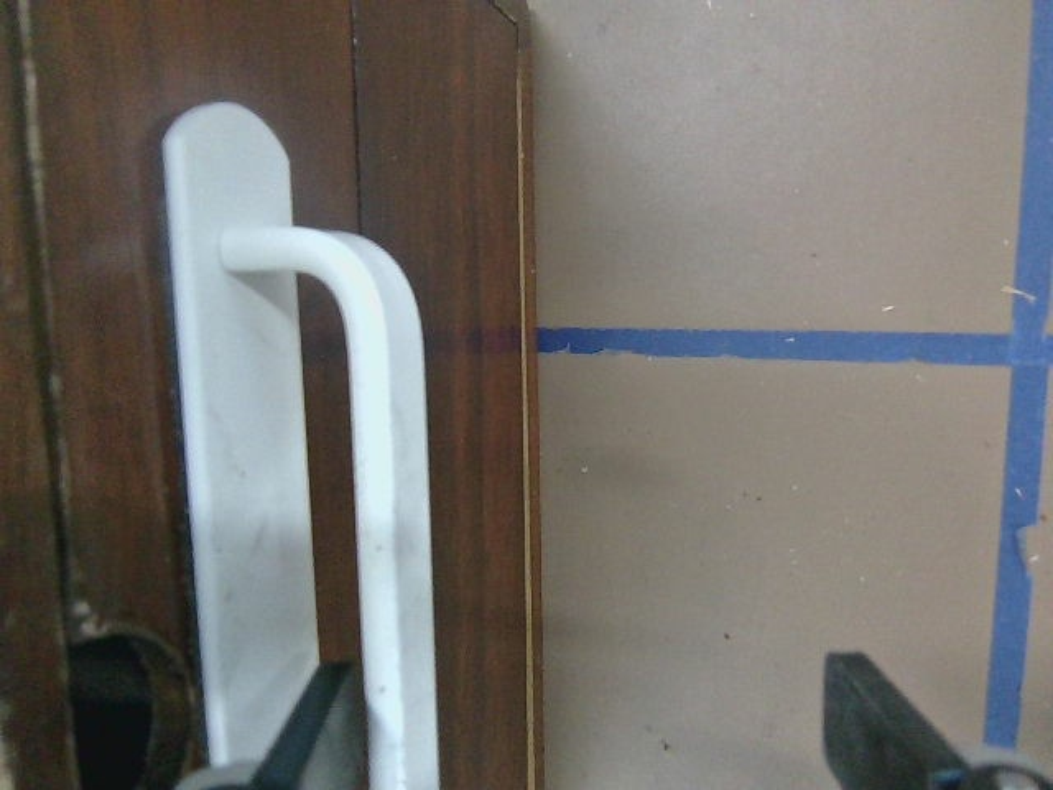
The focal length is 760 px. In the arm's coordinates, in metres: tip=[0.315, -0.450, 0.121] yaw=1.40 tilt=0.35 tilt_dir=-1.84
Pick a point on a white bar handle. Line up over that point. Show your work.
White bar handle: pixel (390, 494)
Spot straight below the gripper: (684, 532)
Gap right in the image ≈ -0.019 m
Gap up in the image ≈ 0.045 m
Image right, in the arm's axes = (cos(yaw), sin(yaw)) = (cos(1.40), sin(1.40)) = (0.170, 0.985)
Image up, in the arm's axes = (-sin(yaw), cos(yaw)) = (-0.985, 0.170)
Move = gap right × image right + gap up × image up = -0.019 × (0.170, 0.985) + 0.045 × (-0.985, 0.170) = (-0.048, -0.011) m
Goal = tip + move = (0.315, -0.450) + (-0.048, -0.011) = (0.267, -0.461) m
Distance to move = √((-0.048)² + (-0.011)²) = 0.049 m
Lined up before the move (within 0.02 m)? 0.049 ≥ 0.02, so no
